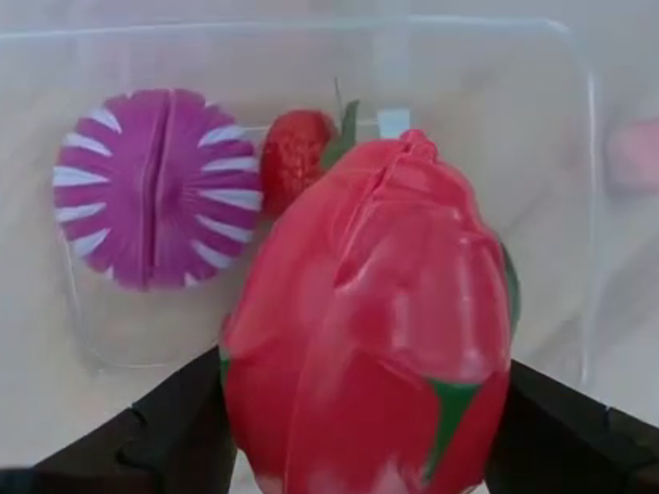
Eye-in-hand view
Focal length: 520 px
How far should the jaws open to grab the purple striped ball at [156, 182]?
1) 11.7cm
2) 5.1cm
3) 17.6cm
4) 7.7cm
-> 2) 5.1cm
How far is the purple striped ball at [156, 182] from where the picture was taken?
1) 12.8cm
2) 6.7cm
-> 1) 12.8cm
